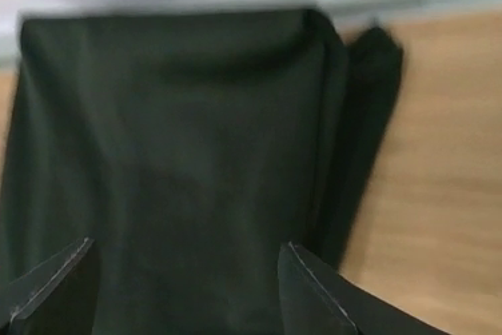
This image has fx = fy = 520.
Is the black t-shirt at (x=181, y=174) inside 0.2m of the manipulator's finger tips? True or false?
True.

